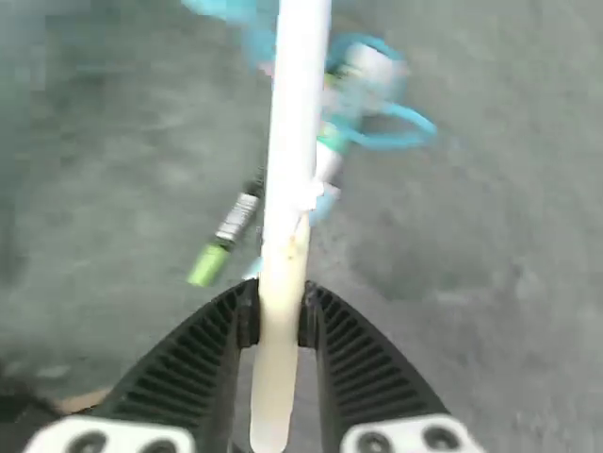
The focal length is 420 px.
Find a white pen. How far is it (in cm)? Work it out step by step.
Pixel: (293, 142)
Opposite edges: (264, 223), (309, 228)
Size in the image = √((309 − 264)² + (228 − 223)²) = 45 px
True size ≈ 1.3 cm
Depth = focal length × true size / size in the image = 420 × 1.3 / 45 = 12.1 cm
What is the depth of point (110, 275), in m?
0.240
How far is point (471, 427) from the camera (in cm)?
27.7
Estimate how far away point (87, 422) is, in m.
0.074
